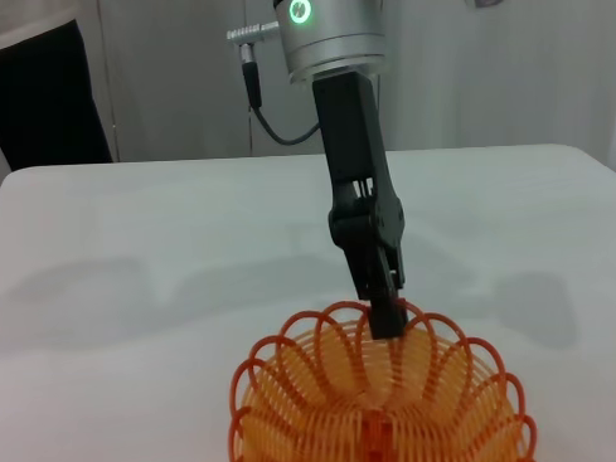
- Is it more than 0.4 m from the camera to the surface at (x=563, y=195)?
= Yes.
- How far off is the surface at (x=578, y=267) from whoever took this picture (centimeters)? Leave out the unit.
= 60.0
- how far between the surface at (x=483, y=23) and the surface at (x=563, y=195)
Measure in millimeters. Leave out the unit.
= 484
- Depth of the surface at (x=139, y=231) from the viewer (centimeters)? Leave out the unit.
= 63.7
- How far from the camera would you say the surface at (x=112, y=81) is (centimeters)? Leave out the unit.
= 169.2
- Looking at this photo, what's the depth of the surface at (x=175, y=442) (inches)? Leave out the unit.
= 16.3
